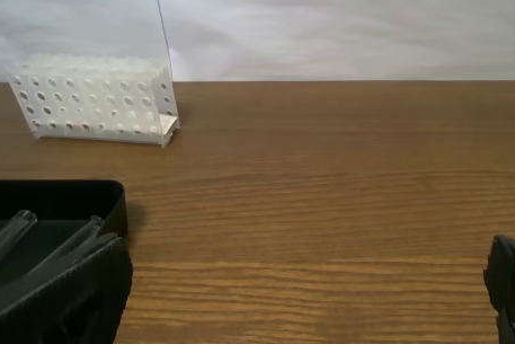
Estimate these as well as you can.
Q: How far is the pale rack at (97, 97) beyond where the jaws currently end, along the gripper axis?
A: About 31 cm, forward only.
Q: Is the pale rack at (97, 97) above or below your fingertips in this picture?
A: In the picture, the pale rack at (97, 97) is above the fingertips.
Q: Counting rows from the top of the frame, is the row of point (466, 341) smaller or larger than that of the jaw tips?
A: The row number is larger for point (466, 341).
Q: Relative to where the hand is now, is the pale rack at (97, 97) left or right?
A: The pale rack at (97, 97)? left.
